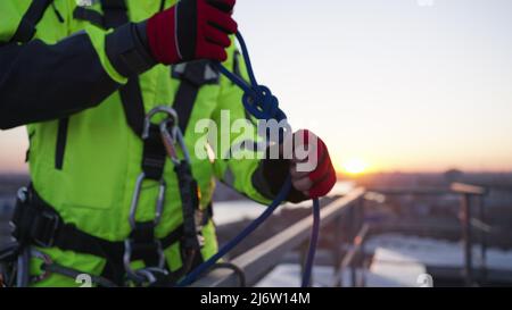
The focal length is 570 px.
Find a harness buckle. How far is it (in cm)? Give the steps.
Location: (47, 229)
Opposite edges: (42, 246), (51, 214)
Size in pixels = √((51 - 42)² + (246 - 214)²) = 33 px
True size ≈ 5.2 cm
Distance = focal length × true size / size in pixels = 570 × 5.2 / 33 = 89.8 cm
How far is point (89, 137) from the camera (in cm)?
89.5
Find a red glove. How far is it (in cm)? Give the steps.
Location: (313, 166)
Opposite edges: (305, 130), (318, 197)
Size in pixels = √((318 - 305)² + (197 - 130)²) = 68 px
True size ≈ 9.4 cm
Distance = focal length × true size / size in pixels = 570 × 9.4 / 68 = 78.8 cm
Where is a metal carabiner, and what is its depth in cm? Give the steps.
Location: (138, 197)
Opposite edges: (133, 228), (162, 178)
Size in pixels = √((162 - 133)² + (228 - 178)²) = 58 px
True size ≈ 9.2 cm
Distance = focal length × true size / size in pixels = 570 × 9.2 / 58 = 90.4 cm
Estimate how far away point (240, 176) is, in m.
1.01
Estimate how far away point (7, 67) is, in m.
0.77
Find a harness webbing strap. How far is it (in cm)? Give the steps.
Location: (67, 235)
Opposite edges: (13, 221), (179, 240)
Size in pixels = √((179 - 13)² + (240 - 221)²) = 167 px
True size ≈ 25.8 cm
Distance = focal length × true size / size in pixels = 570 × 25.8 / 167 = 88.1 cm
